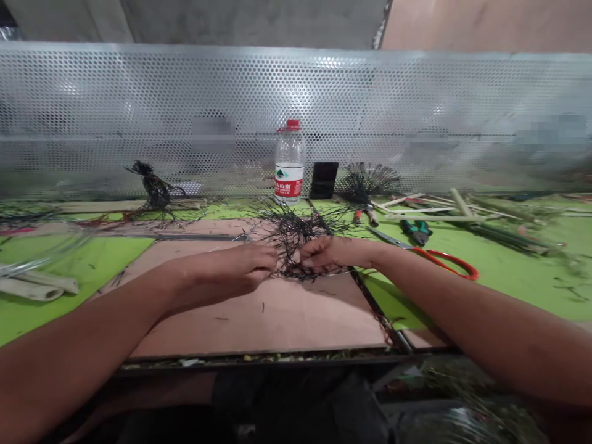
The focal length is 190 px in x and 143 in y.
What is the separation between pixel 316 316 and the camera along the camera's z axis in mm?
270

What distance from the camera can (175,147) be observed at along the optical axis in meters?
0.92

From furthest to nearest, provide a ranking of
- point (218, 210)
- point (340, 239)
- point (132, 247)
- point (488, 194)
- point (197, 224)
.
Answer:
point (488, 194) > point (218, 210) > point (197, 224) > point (132, 247) > point (340, 239)

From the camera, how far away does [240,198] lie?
0.72 metres

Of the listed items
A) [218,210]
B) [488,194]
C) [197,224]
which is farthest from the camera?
[488,194]

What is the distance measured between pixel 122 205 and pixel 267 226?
1.700 feet

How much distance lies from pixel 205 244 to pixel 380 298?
36.3cm

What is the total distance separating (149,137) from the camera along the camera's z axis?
889 millimetres

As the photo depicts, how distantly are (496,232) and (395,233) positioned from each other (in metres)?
0.25

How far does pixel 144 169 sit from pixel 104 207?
0.35 metres

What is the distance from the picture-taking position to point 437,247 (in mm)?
464

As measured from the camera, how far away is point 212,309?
266mm

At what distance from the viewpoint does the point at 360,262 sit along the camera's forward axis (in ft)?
0.97

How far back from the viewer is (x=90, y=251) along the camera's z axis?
37.4 cm

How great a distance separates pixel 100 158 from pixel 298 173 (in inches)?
44.46

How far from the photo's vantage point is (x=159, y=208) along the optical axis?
54.6cm

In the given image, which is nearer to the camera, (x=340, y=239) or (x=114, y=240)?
(x=340, y=239)

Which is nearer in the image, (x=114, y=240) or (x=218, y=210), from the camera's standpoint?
(x=114, y=240)

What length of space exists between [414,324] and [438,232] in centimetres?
37.0

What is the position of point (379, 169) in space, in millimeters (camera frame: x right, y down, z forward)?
(287, -244, 708)

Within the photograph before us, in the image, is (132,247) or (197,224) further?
(197,224)

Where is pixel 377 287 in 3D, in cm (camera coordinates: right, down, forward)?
(12.9, 13.9, 32.5)

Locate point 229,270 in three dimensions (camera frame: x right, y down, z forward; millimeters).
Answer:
(-94, 89, 263)
